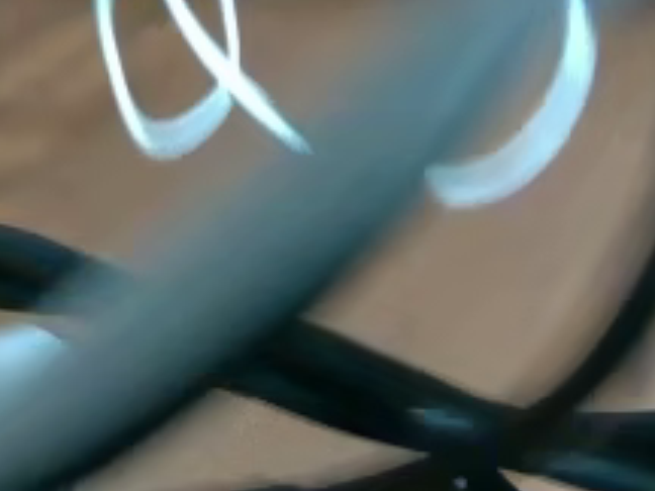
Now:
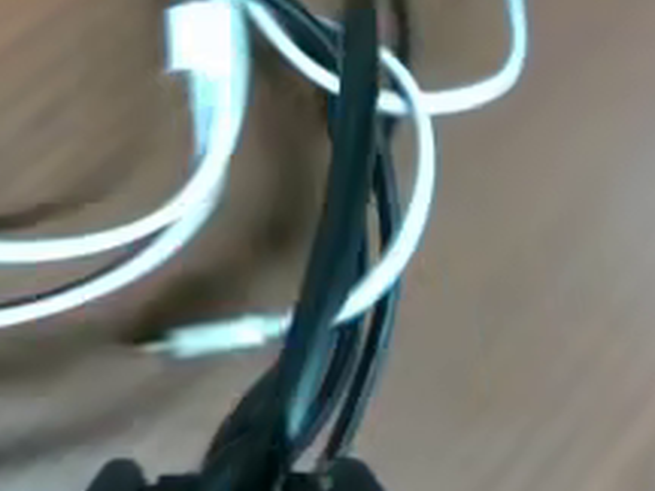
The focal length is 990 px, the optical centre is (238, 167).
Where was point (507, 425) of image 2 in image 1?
out of view
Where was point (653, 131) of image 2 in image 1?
[471, 252]
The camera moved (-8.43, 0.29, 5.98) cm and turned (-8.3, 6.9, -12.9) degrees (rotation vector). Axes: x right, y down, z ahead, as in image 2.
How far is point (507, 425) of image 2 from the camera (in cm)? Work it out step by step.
Same point in image 1: out of view, so can't triangulate
Depth by eye ≈ 23.5 cm
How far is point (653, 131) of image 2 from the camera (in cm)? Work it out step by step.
Same point in image 1: (471, 252)
Lens distortion: small
Without the rotation = (471, 252) rotated by (8.3, -6.9, 12.9) degrees = (340, 145)
Parallax in x = 340 - 653 = -313 px
Pixels from centre = 340 - 238 = 102 px
Depth = (focal length * move right - pixels from centre * move ahead) / parallax = (990 * (-8.43) - 102 * 5.98) / (-313) = (-8345.7 - 609.96) / (-313) = -8955.66 / (-313) = 28.6 cm
